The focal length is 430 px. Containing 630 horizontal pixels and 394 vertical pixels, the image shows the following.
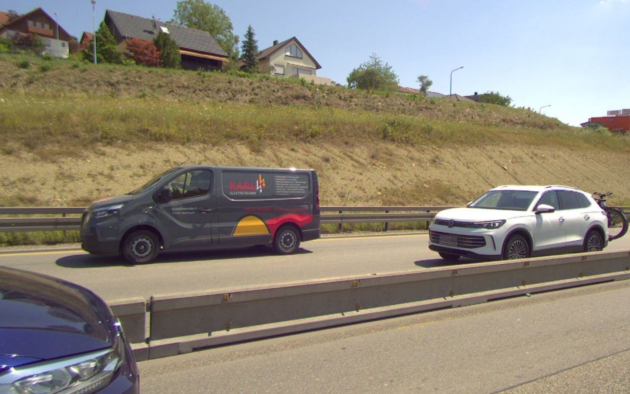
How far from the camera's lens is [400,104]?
43957 mm

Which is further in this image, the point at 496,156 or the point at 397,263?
the point at 496,156

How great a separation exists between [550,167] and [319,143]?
19900mm

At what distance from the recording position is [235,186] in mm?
9457

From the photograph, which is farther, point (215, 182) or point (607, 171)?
point (607, 171)

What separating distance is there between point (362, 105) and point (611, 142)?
27674 millimetres

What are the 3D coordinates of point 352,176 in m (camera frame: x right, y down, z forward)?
(1.90, -0.98, 21.44)

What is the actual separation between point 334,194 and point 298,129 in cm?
1384

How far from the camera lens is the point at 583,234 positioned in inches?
363

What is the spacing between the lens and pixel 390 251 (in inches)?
393

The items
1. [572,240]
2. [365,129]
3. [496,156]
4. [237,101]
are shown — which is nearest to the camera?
[572,240]

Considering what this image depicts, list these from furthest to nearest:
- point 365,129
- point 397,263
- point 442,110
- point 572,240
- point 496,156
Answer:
point 442,110, point 496,156, point 365,129, point 572,240, point 397,263

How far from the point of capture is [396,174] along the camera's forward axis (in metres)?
23.2

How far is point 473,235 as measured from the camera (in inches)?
343

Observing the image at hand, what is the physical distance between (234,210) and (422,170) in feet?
57.6

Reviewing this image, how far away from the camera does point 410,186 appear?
22.4 meters

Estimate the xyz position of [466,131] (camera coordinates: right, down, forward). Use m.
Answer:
(11.71, -4.83, 32.63)

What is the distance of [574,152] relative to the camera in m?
38.0

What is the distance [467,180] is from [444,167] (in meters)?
1.54

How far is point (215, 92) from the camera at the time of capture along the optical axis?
35.9 metres

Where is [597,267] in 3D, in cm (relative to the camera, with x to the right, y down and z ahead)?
(497, 119, 740)

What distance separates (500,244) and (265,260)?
15.1 feet

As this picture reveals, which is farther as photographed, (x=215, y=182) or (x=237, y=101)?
(x=237, y=101)
